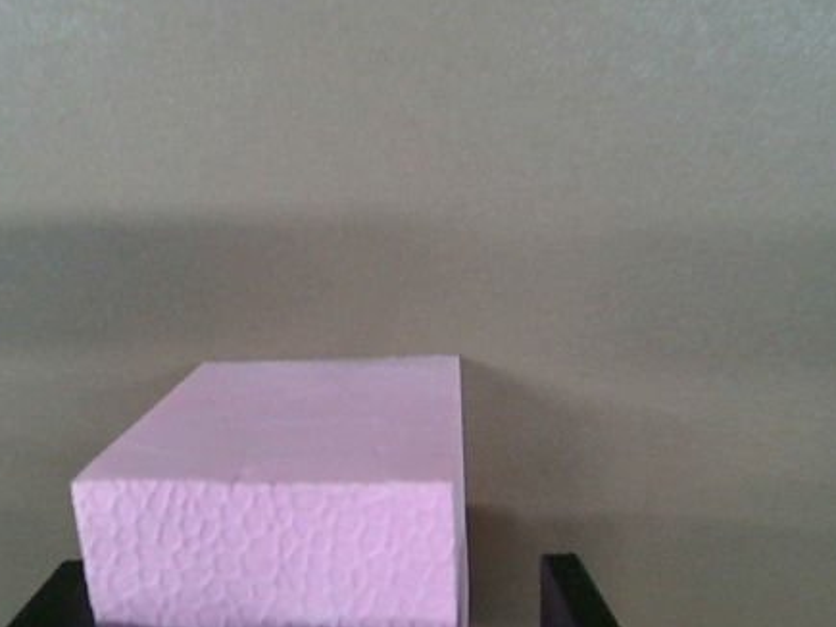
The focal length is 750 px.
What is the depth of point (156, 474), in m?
0.11
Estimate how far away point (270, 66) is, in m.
0.16
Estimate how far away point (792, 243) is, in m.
0.15
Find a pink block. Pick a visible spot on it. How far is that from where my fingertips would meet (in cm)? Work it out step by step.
Where the fingertips would meet: at (324, 566), depth ~ 16.4 cm
Pink block: at (273, 522), depth ~ 10.8 cm
Ahead = object depth - fingertip depth = 10.8 - 16.4 = -5.6 cm
Right of the fingertips ~ -0.4 cm
Down from the fingertips ~ -2.7 cm
Distance = sqrt(ahead**2 + right**2 + down**2) = sqrt((-5.6)**2 + (-0.4)**2 + (-2.7)**2) = 6.2 cm
